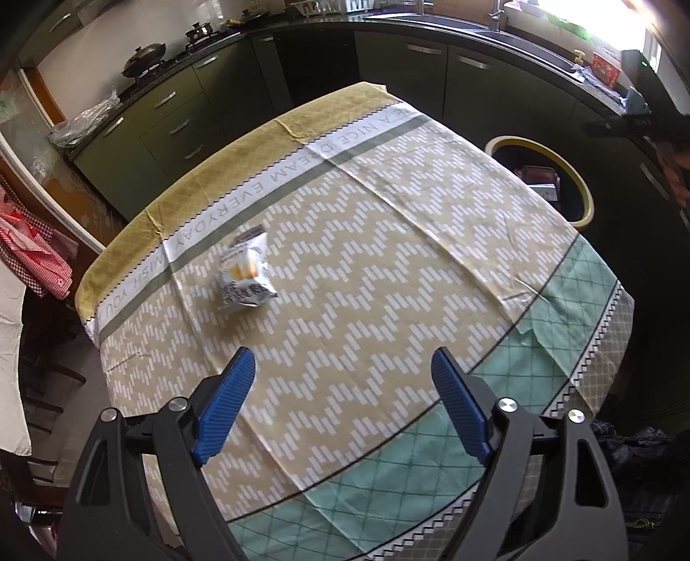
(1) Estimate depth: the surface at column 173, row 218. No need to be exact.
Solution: 32 cm.
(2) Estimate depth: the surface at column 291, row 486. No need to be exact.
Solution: 17 cm.
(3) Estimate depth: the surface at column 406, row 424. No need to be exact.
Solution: 18 cm.
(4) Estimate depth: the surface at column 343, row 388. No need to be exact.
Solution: 20 cm.
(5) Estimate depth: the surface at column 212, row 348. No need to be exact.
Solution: 23 cm.
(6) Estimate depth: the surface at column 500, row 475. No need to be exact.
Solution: 4 cm.
